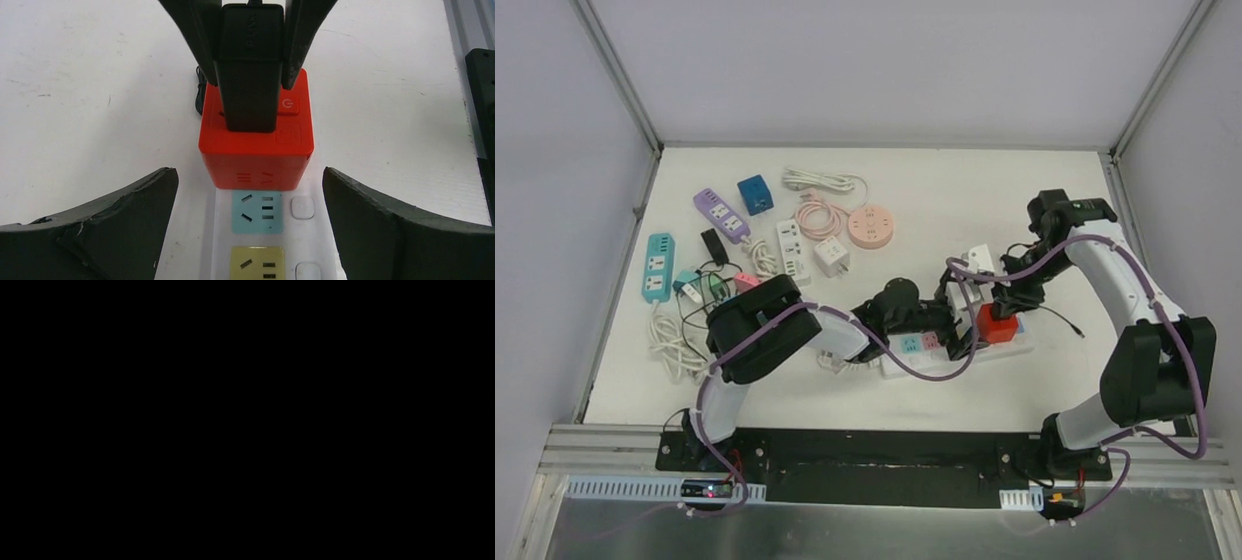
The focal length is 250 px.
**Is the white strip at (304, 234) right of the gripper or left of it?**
right

